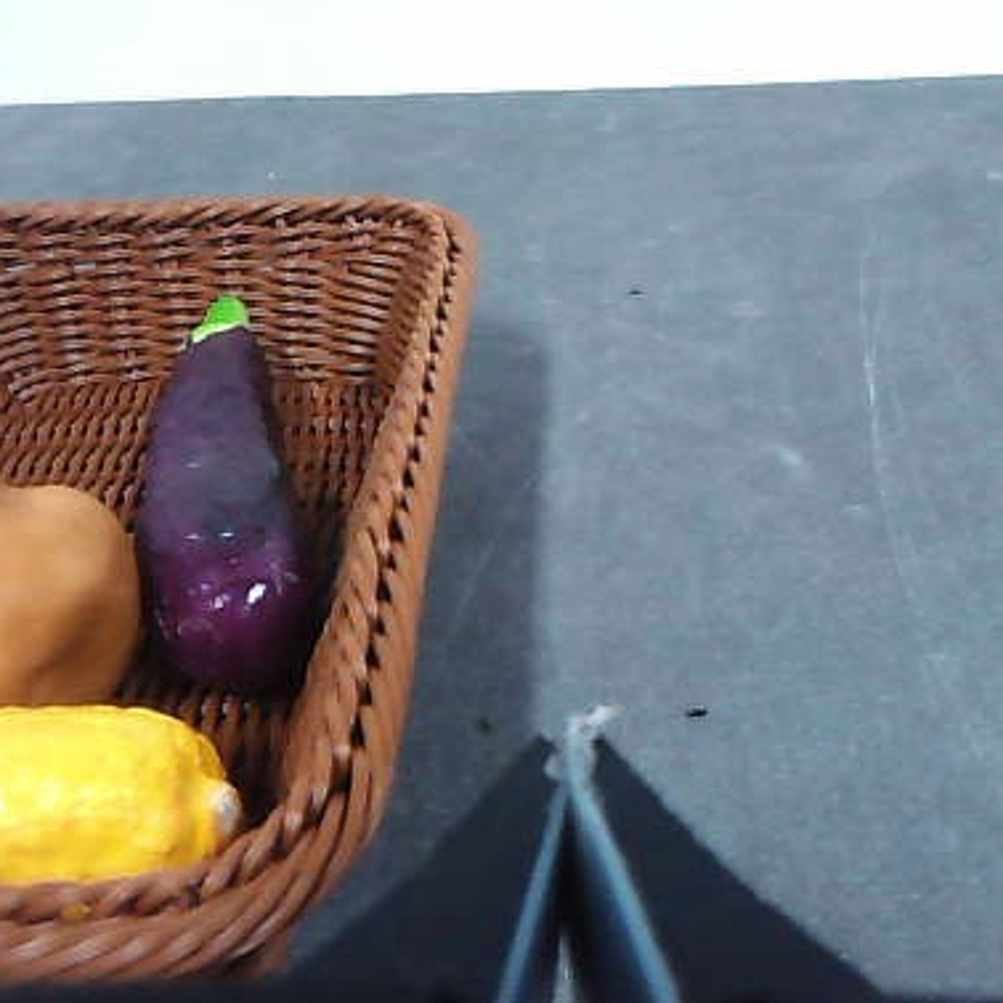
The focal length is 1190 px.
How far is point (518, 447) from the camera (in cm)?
39.4
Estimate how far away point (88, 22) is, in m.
0.674
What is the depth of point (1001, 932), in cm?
24.3
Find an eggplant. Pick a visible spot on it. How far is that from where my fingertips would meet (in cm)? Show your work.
Where the fingertips would meet: pixel (582, 760), depth ≈ 13.4 cm
Eggplant: pixel (224, 534), depth ≈ 26.8 cm
Forward = object depth − fingertip depth = 26.8 − 13.4 = 13.4 cm
Right of the fingertips ≈ -8.0 cm
Down from the fingertips ≈ -2.5 cm
Straight-line distance = √(forward² + right² + down²) = √(13.4² + (-8.0)² + (-2.5)²) = 15.8 cm
